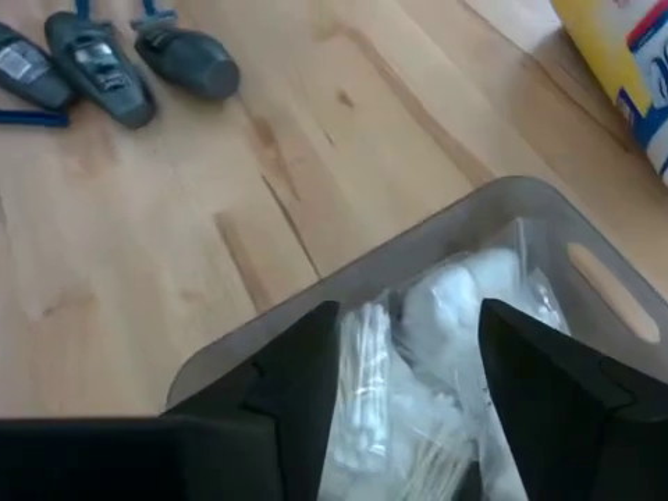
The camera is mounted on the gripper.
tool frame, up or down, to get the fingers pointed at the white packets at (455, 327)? down
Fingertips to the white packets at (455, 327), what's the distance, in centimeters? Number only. 11.7
